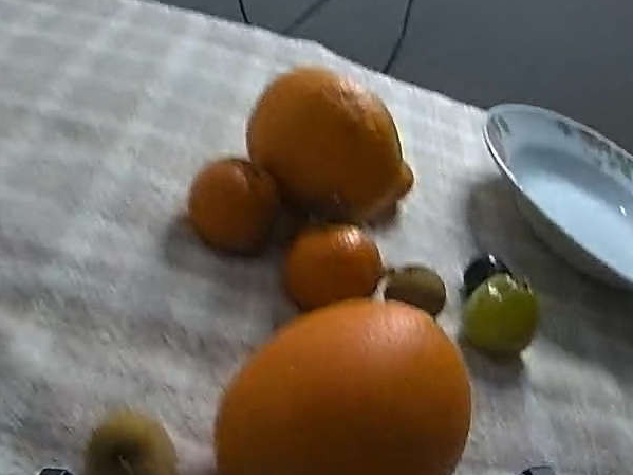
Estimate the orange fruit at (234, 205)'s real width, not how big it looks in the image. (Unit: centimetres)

3.6 cm

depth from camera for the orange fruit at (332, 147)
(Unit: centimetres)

25.8 cm

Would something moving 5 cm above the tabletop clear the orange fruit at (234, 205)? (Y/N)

Y

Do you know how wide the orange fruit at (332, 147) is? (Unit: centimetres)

6.8 cm

